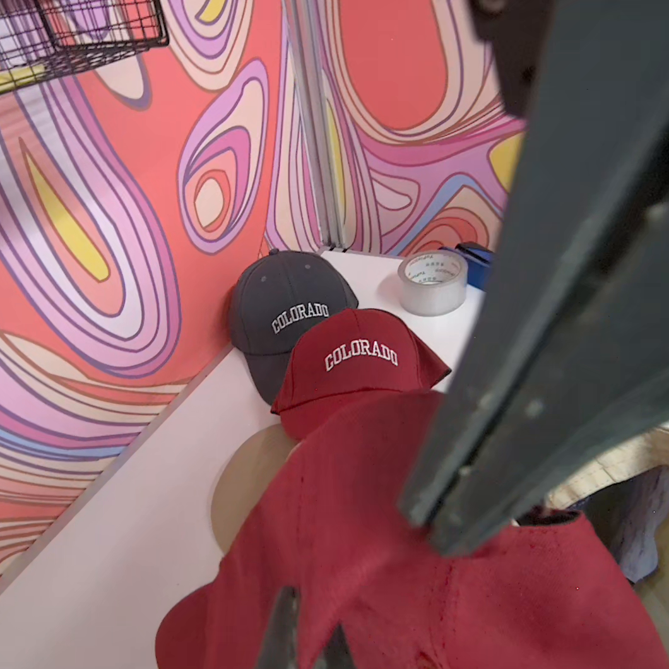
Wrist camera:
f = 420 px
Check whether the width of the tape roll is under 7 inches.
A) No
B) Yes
B
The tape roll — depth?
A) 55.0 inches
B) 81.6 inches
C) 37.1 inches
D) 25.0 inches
D
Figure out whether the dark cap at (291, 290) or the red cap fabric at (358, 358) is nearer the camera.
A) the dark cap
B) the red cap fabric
B
